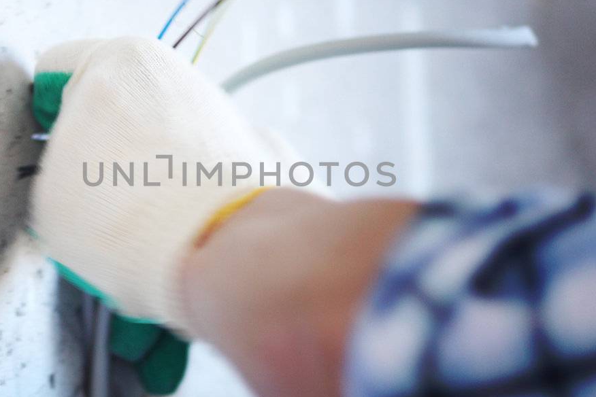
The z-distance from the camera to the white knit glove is 45.8 cm.
